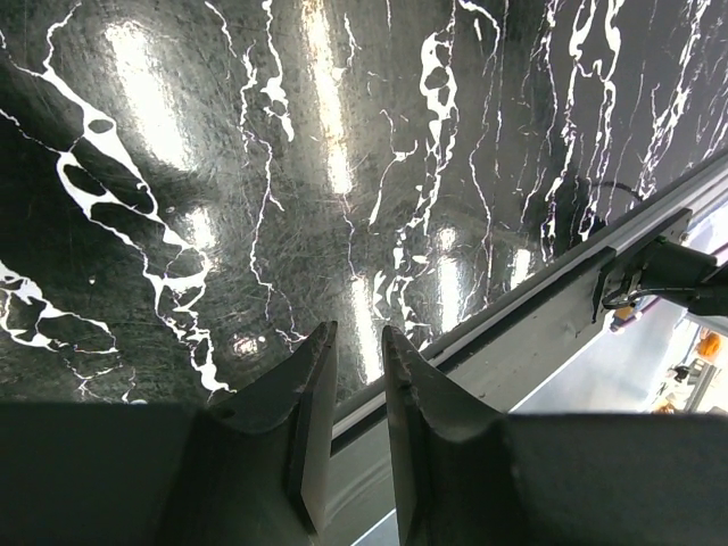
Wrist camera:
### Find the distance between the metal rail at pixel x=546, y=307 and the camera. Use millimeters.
421 millimeters

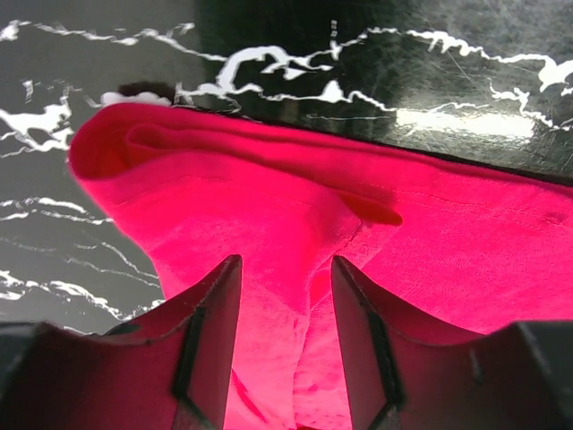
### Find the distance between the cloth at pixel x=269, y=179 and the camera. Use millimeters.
147 millimeters

